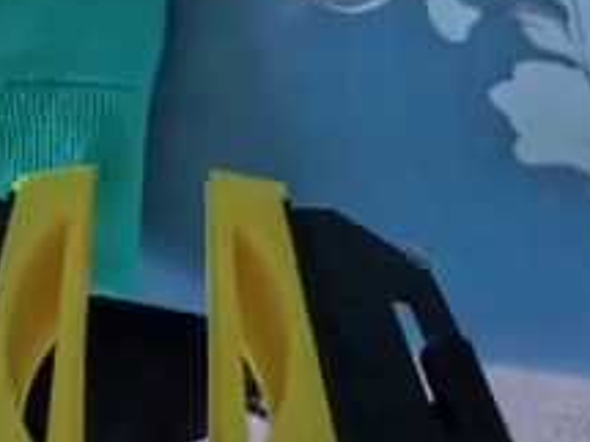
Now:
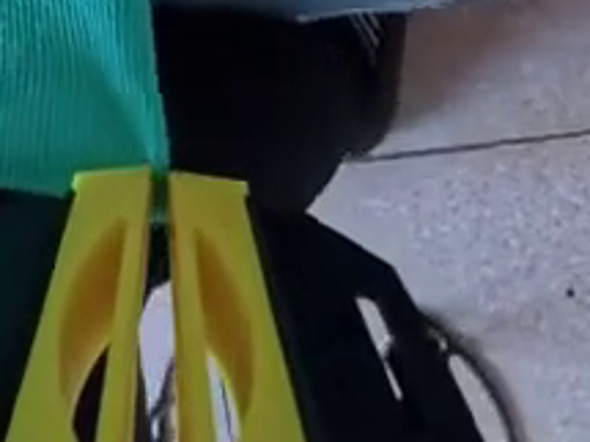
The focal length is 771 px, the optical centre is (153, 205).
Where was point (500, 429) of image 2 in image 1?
out of view
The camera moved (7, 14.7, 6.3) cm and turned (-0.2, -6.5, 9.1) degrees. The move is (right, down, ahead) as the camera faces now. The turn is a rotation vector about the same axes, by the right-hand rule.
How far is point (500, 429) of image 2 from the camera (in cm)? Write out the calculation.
Same point in image 1: out of view, so can't triangulate
Depth ~ 85.1 cm
